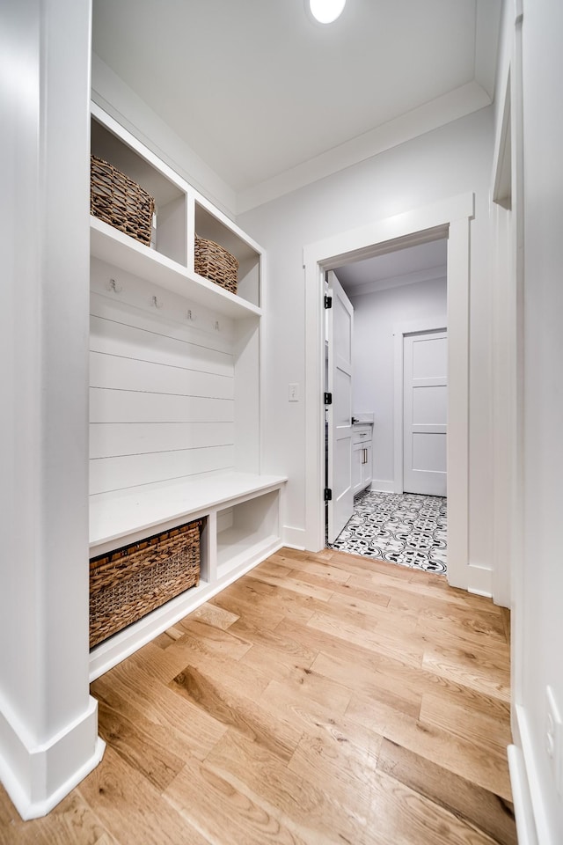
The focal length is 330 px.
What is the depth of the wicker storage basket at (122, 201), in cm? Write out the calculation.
Endpoints: (91, 155), (149, 246)
True span ≈ 45.9 cm
Span in pixels = sqrt((149 - 91)^2 + (246 - 155)^2) = 108 px
Depth = focal length * true span / span in pixels = 330 * 45.9 / 108 = 140.2 cm
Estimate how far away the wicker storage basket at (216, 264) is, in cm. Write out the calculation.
Endpoints: (196, 235), (236, 293)
True span ≈ 41.7 cm
Span in pixels = sqrt((236 - 196)^2 + (293 - 235)^2) = 70 px
Depth = focal length * true span / span in pixels = 330 * 41.7 / 70 = 196.6 cm
